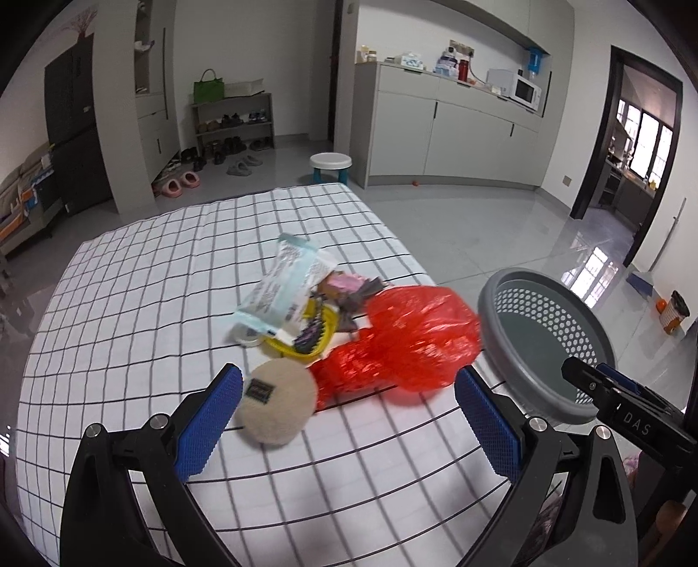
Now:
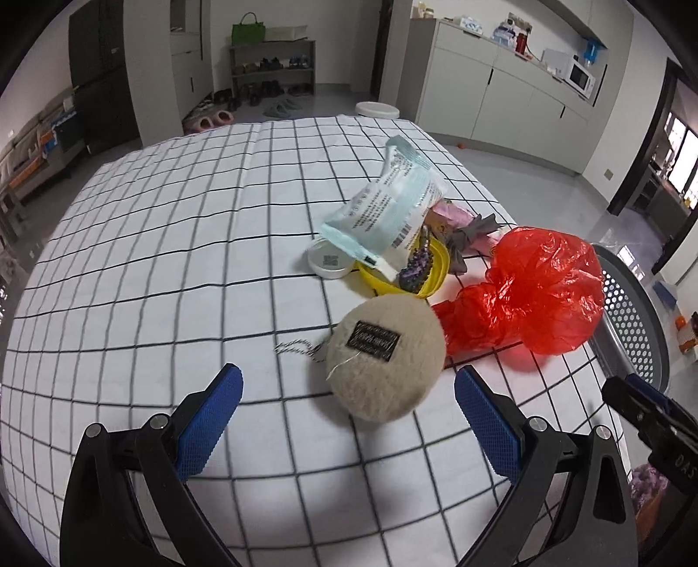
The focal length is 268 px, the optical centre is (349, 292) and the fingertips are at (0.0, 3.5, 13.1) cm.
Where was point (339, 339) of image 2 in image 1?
[243, 391]
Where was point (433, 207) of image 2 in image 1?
[324, 281]
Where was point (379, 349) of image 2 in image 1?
[261, 396]
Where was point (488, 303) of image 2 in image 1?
[344, 359]
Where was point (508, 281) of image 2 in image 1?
[367, 339]
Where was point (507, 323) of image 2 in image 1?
[361, 374]
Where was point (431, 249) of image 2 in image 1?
[324, 316]
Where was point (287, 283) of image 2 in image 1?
[220, 352]
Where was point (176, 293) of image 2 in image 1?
[149, 362]
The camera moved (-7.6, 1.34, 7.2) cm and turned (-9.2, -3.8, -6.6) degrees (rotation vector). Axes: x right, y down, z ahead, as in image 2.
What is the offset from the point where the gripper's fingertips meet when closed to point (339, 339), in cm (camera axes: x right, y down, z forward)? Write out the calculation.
Match in image 1: (243, 391)
Lens distortion: too large to triangulate
Depth ≈ 13.9 cm
Right of the camera = (x - centre x) * depth / focal length = (339 - 349) * 13.9 / 268 = -0.5 cm
Down from the camera = (y - centre y) * depth / focal length = (339 - 292) * 13.9 / 268 = 2.4 cm
Offset = (right, down, depth) - fingertips = (-0.5, 2.4, 13.9) - (0.0, 3.5, 13.1) = (-0.5, -1.1, 0.8) cm
Would closing now pinch that exact spot? maybe
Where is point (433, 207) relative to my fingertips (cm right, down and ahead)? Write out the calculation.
Match in image 1: (324, 281)
Lens distortion: too large to triangulate
Depth ≈ 22.8 cm
Right of the camera ≈ 7.7 cm
Down from the camera ≈ -7.7 cm
Offset = (right, down, depth) - fingertips = (7.7, -7.7, 22.8) - (0.0, 3.5, 13.1) = (7.7, -11.2, 9.7) cm
Would closing now pinch that exact spot? no
